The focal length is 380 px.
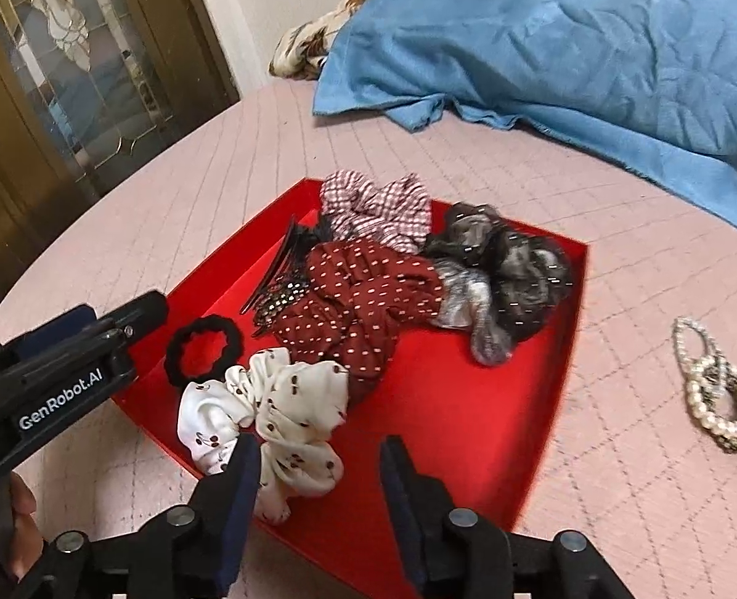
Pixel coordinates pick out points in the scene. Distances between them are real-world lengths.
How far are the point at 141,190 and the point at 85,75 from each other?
563 mm

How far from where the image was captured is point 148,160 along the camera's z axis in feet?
2.91

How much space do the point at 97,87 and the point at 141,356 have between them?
0.93 meters

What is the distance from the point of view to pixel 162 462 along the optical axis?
17.7 centimetres

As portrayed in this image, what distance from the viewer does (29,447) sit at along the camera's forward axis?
2.89 inches

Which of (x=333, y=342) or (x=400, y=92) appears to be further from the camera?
(x=400, y=92)

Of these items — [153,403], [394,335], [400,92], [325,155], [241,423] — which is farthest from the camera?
[400,92]

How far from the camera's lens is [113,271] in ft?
1.09

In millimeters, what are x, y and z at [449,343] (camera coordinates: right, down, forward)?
(47, 25, 216)

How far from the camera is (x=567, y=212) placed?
306 mm

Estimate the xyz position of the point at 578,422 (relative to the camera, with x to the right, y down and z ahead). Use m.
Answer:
(0.117, 0.062, 0.177)

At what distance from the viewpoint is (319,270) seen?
7.96 inches

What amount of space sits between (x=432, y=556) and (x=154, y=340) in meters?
0.22

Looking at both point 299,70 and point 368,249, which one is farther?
point 299,70

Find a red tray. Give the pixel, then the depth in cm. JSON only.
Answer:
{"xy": [448, 414], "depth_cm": 18.5}

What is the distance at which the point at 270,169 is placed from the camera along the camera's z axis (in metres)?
0.43

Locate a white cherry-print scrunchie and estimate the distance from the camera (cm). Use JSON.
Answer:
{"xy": [288, 414], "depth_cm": 14.9}

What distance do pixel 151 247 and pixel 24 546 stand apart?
32.4 centimetres

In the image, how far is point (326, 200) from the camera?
27.4cm

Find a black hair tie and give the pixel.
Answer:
(172,355)
